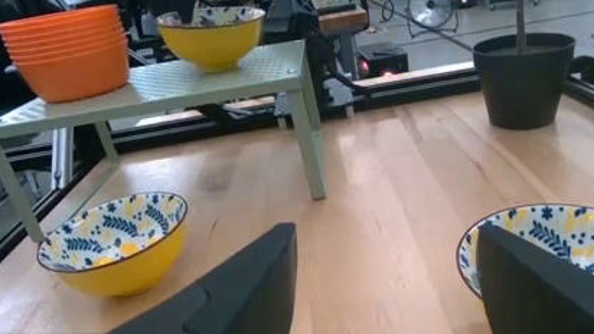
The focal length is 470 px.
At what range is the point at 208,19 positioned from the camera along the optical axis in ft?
1.85

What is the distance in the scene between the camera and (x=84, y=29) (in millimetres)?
543

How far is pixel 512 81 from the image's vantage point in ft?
1.94

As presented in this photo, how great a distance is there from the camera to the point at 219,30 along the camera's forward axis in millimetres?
533

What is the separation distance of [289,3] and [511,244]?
64.4 centimetres

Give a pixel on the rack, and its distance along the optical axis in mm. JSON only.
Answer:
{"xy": [172, 84], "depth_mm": 567}

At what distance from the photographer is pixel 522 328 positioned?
8.0 cm

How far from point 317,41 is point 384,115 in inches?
6.81

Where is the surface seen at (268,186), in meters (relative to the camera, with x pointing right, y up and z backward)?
(-0.035, -0.026, -0.620)

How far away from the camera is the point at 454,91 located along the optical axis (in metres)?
0.82

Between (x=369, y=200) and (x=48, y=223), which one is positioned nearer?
(x=369, y=200)

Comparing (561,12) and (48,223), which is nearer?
(48,223)

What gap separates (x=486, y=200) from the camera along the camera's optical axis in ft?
1.57

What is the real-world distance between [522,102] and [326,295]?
0.40 meters

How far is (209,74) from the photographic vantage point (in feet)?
1.90

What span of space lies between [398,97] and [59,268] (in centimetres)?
61.0

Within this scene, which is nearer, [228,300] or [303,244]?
[228,300]

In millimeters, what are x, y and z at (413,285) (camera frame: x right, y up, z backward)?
(98, -100, -380)
